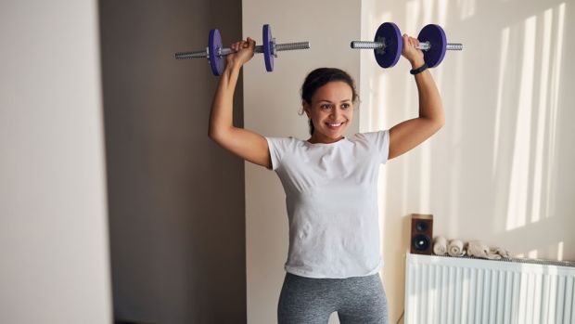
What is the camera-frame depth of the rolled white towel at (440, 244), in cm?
169.3
